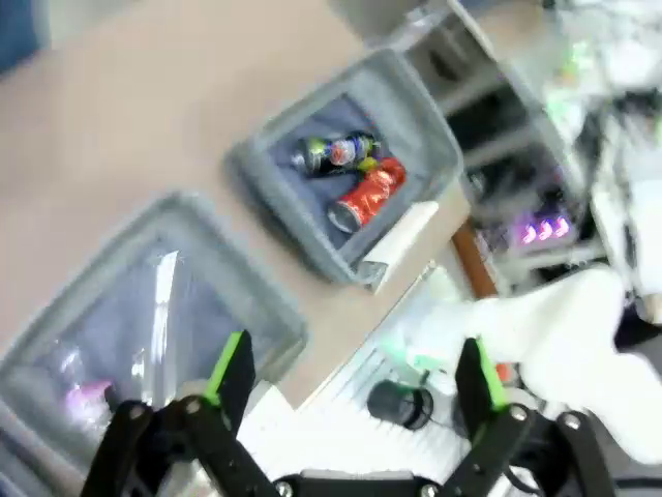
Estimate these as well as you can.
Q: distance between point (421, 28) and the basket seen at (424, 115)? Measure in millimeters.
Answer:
about 1102mm
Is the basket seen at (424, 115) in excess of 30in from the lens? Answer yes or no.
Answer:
no
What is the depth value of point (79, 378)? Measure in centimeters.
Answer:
about 33.3cm
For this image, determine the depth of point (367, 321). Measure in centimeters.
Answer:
about 53.7cm
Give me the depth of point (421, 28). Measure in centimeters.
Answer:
about 133.4cm
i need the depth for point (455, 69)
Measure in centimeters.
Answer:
about 213.1cm
